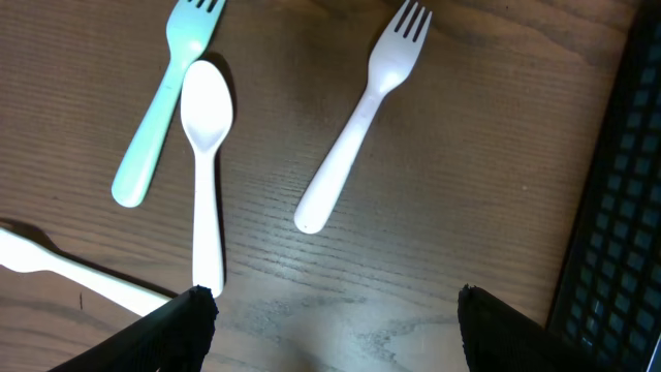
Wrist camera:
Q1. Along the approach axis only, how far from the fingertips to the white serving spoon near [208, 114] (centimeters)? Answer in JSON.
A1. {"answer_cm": 13.6}

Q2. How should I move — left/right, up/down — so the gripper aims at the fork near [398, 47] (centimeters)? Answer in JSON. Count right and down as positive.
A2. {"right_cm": 3.8, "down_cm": -5.9}

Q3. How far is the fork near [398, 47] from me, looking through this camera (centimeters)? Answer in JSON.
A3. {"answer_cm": 19.6}

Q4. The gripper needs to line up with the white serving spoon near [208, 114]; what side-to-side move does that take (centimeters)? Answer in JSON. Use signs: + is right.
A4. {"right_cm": -7.7}

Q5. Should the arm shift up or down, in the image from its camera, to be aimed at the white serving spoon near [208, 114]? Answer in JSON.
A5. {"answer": "up"}

